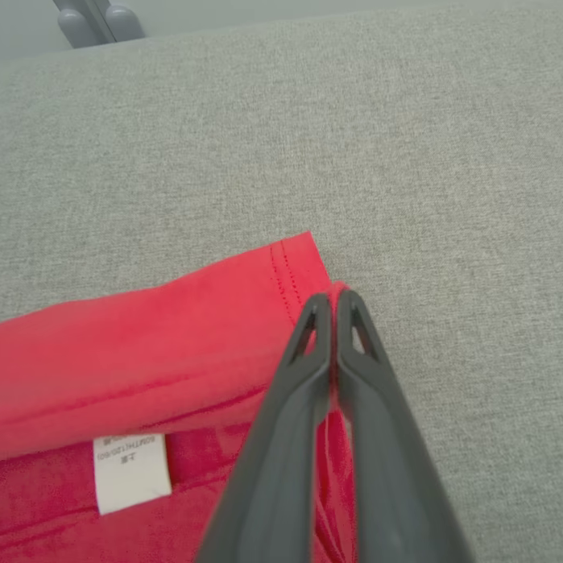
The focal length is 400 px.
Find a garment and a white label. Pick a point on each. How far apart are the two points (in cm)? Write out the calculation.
Garment: at (45, 369), depth ≈ 16.0 cm
White label: at (129, 473), depth ≈ 14.7 cm
Offset across the image ≈ 5.4 cm
Depth offset = 16.0 - 14.7 = 1.3 cm
Total distance = sqrt(offset across the image^2 + depth offset^2) = sqrt(5.4^2 + 1.3^2) = 5.6 cm
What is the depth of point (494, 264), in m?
0.19
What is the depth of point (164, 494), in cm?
14.6
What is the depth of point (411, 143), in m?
0.22
